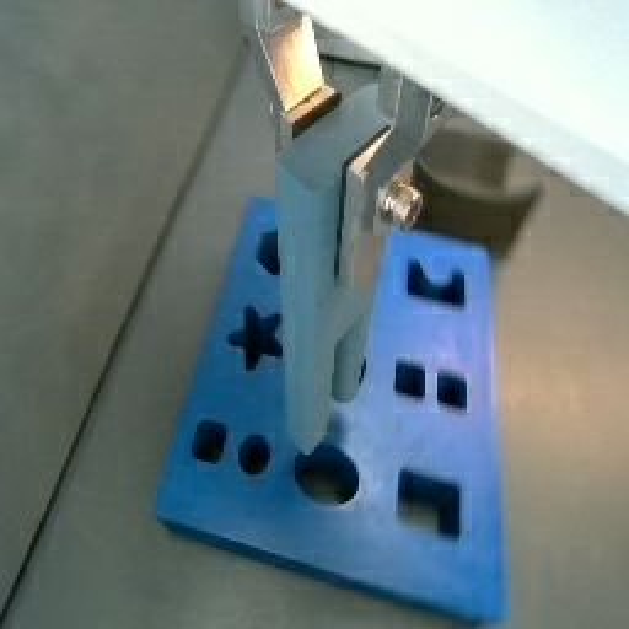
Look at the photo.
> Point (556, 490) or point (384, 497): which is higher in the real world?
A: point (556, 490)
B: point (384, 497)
B
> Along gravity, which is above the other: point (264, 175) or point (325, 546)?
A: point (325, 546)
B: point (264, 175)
A
